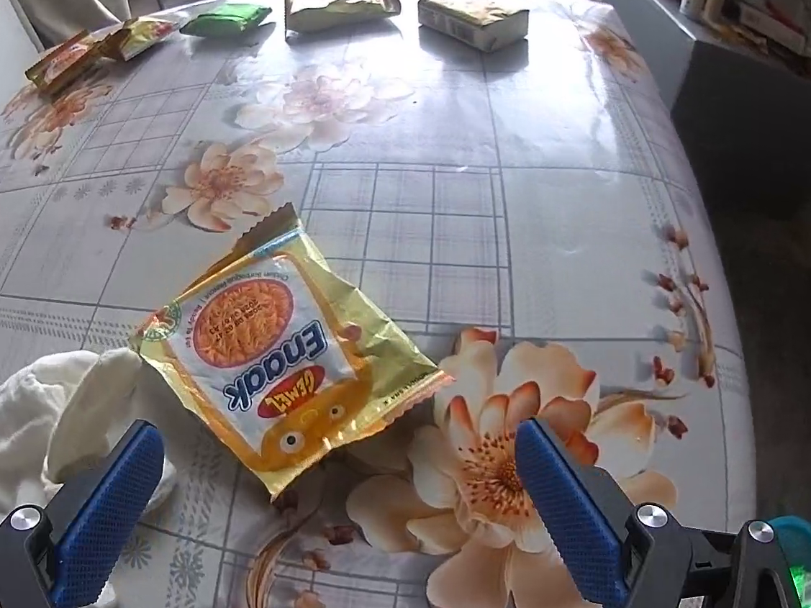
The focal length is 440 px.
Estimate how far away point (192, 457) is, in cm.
15.9
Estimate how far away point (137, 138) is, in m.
0.272
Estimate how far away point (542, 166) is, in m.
0.206
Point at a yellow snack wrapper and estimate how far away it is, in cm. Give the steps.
Location: (272, 348)
Edges: (212, 429), (361, 292)
Size in the image = √((361 - 212)² + (429 - 292)²) = 202 px
True size ≈ 7.6 cm
Distance from the camera = focal length · true size / size in the image = 440 · 7.6 / 202 = 16.6 cm
